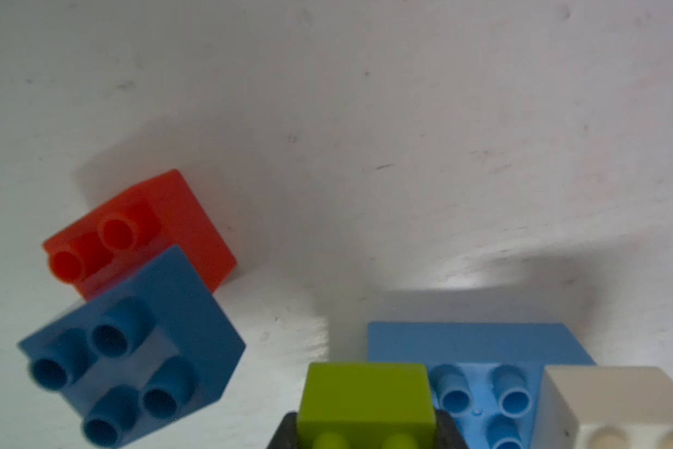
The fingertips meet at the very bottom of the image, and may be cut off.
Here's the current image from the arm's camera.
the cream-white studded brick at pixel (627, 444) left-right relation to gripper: right
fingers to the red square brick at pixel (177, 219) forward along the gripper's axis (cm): 1.8
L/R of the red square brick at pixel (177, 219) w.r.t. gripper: left
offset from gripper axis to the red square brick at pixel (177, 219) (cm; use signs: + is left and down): (4.7, -4.9)
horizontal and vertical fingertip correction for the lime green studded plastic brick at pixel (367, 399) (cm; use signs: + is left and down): (0.1, -1.5)
